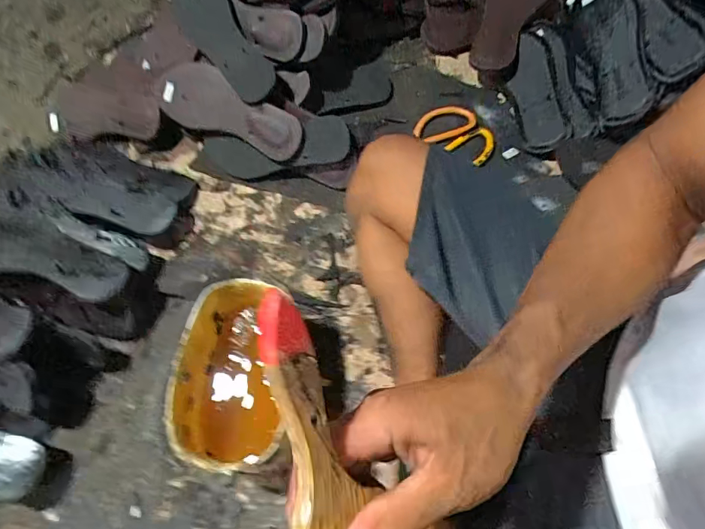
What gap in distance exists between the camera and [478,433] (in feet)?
0.78

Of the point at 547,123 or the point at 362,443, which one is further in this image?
the point at 547,123

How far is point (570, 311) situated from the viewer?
291 mm

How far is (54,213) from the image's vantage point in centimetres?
63.4

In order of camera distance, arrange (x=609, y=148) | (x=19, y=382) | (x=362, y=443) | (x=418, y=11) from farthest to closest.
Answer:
(x=418, y=11) > (x=609, y=148) > (x=19, y=382) > (x=362, y=443)

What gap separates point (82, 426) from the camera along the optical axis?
0.58m

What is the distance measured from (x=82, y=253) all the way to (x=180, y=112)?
0.868 ft

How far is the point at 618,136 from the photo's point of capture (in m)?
0.64

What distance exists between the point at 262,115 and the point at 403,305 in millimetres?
380

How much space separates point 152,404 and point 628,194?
56.0 cm

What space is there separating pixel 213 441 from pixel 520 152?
564mm

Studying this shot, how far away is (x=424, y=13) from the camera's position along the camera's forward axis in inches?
30.31

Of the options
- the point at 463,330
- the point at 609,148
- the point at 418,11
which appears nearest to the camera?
the point at 463,330

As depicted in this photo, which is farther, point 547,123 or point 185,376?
point 547,123

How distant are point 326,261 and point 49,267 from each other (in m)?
0.35

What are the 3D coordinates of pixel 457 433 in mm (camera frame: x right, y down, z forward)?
(53, 86, 234)

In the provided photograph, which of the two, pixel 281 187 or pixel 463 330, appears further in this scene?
pixel 281 187

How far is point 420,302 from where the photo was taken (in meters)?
0.48

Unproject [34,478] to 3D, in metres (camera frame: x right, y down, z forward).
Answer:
(-0.363, 0.244, 0.525)

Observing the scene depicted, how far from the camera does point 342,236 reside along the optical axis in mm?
671

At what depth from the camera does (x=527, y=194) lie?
646mm

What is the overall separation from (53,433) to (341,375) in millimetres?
366

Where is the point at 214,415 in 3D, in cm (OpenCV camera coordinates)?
(-15.9, 17.4, 52.7)
